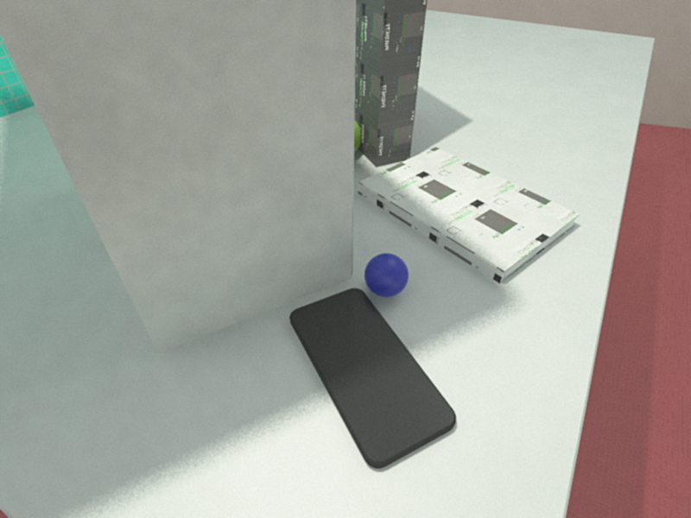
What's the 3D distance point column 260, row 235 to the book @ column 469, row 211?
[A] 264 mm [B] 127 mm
[A] 264 mm
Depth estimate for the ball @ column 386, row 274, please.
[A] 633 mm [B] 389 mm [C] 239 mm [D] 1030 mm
[B] 389 mm
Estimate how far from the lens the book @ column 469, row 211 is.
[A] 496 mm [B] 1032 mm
[A] 496 mm
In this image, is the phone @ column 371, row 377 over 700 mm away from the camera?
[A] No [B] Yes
[A] No
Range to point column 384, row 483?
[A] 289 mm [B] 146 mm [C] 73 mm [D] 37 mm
[A] 289 mm
